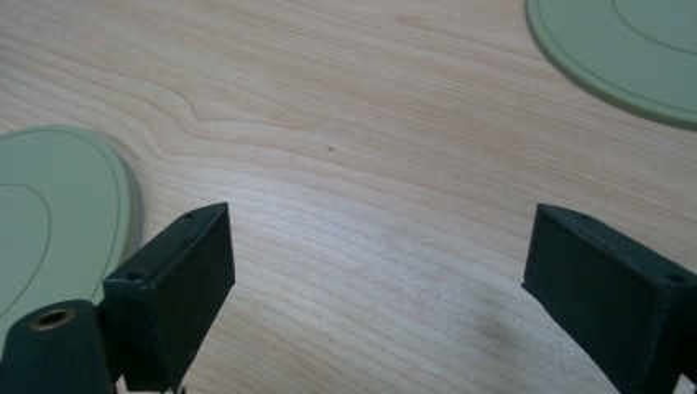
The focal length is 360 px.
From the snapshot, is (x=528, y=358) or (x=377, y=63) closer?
(x=528, y=358)

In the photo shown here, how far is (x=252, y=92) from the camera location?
7.84 inches

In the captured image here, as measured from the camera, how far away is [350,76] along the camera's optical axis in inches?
7.57

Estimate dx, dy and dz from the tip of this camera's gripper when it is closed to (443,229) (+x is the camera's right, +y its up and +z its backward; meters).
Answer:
(0.030, -0.007, -0.032)

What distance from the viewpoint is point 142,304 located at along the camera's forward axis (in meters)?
0.061

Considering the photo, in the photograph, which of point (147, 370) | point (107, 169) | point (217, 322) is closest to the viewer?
point (147, 370)

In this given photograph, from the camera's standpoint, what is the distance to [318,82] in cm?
19.4

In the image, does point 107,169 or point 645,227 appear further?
point 107,169

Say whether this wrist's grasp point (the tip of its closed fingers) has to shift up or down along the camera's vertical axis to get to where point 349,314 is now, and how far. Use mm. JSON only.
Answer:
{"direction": "down", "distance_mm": 38}

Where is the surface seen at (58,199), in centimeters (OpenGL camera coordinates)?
(-14.1, -0.1, -17.2)

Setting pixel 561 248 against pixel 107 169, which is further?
pixel 107 169

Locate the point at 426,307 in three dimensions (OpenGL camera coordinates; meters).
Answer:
(0.029, -0.041, -0.132)

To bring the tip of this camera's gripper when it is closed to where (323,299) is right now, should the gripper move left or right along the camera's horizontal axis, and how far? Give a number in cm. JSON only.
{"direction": "left", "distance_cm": 1.9}

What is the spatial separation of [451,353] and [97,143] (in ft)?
0.643

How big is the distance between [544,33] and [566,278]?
5.79 inches

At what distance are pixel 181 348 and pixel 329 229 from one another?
3.47 inches

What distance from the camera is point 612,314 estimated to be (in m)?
0.070

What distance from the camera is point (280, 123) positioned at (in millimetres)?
185

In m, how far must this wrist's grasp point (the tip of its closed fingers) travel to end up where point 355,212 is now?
0.043

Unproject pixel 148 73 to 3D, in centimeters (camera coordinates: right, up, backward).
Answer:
(-12.5, 7.8, -22.3)

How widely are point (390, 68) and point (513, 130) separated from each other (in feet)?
0.234

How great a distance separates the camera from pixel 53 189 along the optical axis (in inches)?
6.92

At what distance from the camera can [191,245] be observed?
0.074m

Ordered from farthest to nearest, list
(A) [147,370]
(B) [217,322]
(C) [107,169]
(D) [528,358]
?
(C) [107,169] → (B) [217,322] → (D) [528,358] → (A) [147,370]

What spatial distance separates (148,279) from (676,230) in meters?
0.169

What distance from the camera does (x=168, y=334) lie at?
0.215ft

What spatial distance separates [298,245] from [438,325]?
0.064 m
